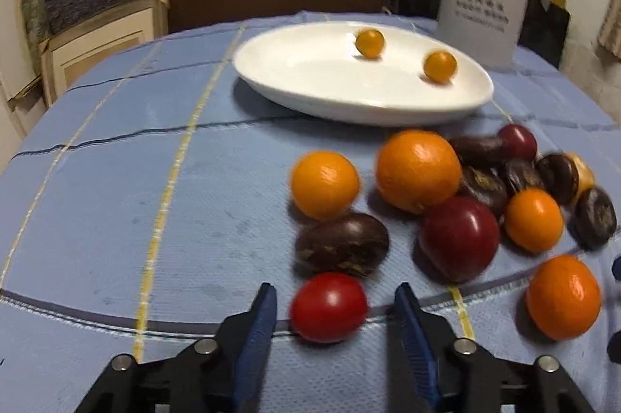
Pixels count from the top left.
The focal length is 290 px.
estimated width of the small red tomato at (329,307):
1.2 in
depth reading for the white oval plate at (310,68):
11.1 in
